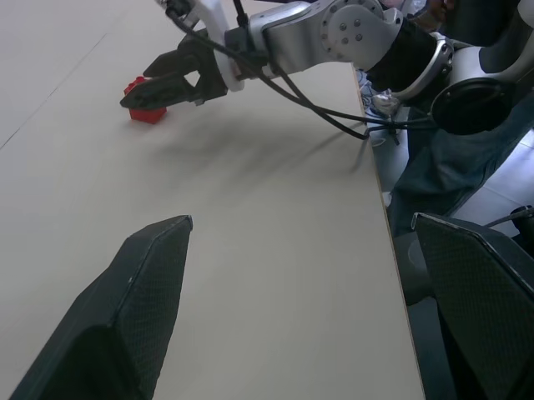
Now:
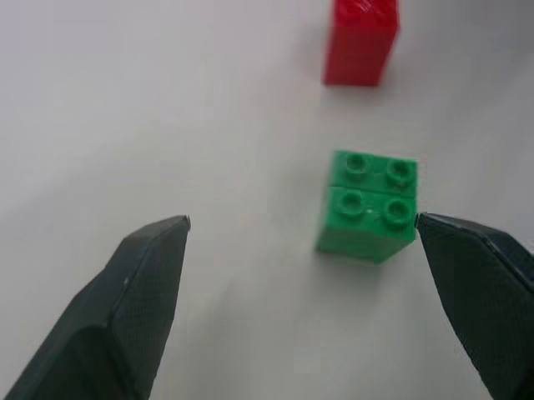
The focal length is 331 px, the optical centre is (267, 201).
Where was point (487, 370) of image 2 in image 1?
on the gripper
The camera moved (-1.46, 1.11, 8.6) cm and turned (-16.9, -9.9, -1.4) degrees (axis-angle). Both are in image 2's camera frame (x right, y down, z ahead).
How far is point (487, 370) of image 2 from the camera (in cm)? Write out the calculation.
In image 1: it moves with the camera, so can't triangulate
Depth ≈ 7.0 cm
